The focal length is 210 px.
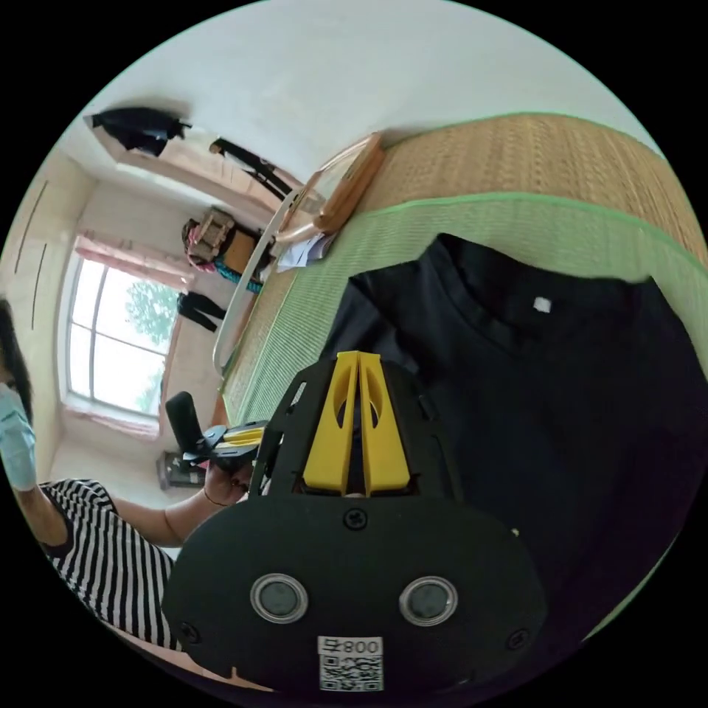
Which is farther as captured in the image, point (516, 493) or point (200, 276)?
point (200, 276)

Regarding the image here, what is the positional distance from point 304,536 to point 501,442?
19.3 cm

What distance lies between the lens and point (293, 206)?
0.64 m

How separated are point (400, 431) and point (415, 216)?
0.37m

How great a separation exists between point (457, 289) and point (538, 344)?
0.11m

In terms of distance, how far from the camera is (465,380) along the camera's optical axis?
7.80 inches

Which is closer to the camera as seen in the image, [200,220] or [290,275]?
[290,275]

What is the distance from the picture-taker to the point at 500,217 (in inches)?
7.65

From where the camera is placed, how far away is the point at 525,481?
13.2 centimetres

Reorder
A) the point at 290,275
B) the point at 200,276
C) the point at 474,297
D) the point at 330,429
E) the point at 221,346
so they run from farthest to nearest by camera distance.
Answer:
1. the point at 200,276
2. the point at 221,346
3. the point at 290,275
4. the point at 474,297
5. the point at 330,429

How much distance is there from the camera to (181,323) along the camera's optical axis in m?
2.42

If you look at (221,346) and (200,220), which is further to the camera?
(200,220)

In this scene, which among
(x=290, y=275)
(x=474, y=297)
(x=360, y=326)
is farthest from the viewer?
(x=290, y=275)

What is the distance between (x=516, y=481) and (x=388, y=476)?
0.17 m

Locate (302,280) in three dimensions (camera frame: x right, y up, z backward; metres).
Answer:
(-0.160, 0.228, -0.551)

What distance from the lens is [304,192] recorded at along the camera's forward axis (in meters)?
0.62

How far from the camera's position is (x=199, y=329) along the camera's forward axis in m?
2.63

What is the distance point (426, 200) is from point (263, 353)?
1.965 ft

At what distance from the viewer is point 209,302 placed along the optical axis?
2.45m

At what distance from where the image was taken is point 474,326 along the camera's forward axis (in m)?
0.20

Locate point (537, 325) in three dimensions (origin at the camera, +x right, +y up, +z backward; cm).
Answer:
(17.0, 3.4, -15.2)

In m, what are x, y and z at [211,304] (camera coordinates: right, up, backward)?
(-2.110, 0.806, -2.480)

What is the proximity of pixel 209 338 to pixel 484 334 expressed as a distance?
11.825ft
